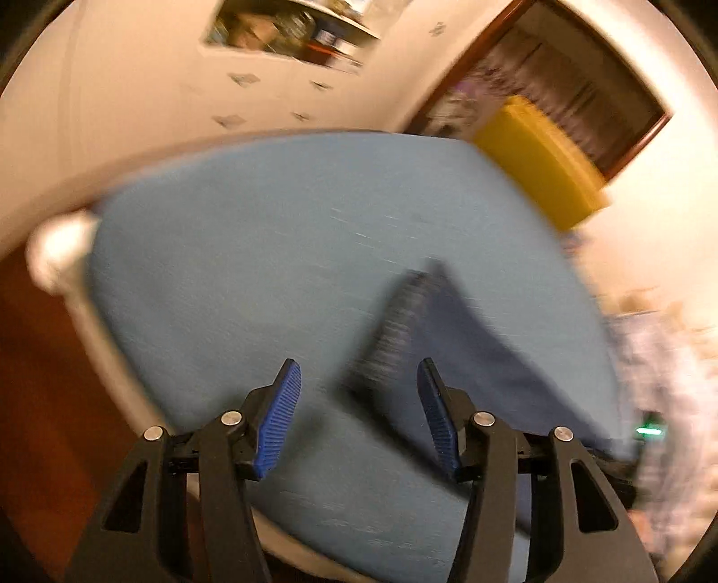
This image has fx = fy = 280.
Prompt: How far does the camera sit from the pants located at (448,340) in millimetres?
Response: 250 mm

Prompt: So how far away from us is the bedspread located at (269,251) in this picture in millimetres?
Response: 199 mm

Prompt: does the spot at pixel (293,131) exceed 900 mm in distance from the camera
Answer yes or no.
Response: yes

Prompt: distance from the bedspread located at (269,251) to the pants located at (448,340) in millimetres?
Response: 177 mm

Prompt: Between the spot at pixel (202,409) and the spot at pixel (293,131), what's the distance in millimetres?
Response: 1536 mm

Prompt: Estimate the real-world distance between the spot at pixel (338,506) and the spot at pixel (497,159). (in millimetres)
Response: 1733 mm

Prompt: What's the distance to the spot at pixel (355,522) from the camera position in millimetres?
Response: 126 mm

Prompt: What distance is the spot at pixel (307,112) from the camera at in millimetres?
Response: 1234 mm

